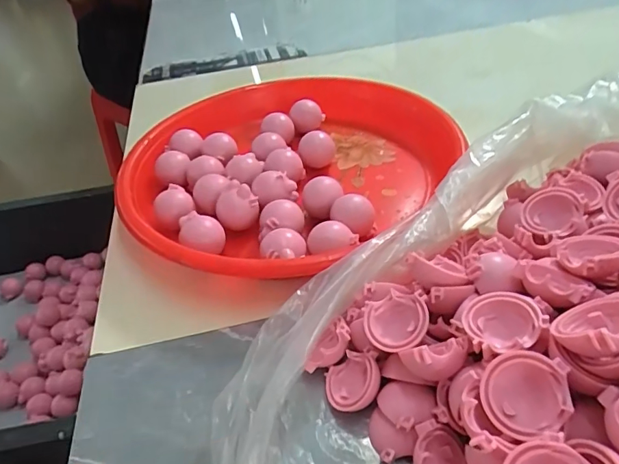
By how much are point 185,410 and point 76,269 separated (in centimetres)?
57.0

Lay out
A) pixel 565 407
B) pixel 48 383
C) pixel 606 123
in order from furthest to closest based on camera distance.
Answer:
pixel 48 383
pixel 606 123
pixel 565 407

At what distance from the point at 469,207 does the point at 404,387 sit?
0.111 m

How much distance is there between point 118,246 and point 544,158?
281 millimetres

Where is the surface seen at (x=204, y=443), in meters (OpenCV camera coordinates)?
(-0.049, 0.099, 0.221)

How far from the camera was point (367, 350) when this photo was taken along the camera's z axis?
228 mm

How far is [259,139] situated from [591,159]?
0.235 metres

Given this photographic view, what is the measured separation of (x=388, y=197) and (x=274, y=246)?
0.116 metres

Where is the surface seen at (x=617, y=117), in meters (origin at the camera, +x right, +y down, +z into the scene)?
(0.201, -0.075, 0.309)

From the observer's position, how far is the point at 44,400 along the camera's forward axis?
0.551 meters

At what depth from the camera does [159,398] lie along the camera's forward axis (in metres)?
0.244

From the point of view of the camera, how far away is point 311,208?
1.058 ft

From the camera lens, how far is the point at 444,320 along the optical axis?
0.220 m

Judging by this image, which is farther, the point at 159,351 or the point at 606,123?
the point at 606,123

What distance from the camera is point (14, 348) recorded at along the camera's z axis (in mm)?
633

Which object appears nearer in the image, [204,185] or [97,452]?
[97,452]

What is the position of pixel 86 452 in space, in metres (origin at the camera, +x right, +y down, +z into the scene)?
(-0.105, 0.104, 0.224)

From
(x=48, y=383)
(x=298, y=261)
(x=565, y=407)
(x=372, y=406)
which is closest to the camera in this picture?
(x=565, y=407)

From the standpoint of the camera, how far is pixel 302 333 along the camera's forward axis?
22.5 cm

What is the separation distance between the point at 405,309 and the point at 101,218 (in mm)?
570

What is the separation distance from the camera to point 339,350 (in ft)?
0.774

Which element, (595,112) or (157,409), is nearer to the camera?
(157,409)

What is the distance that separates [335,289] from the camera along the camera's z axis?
0.236 m
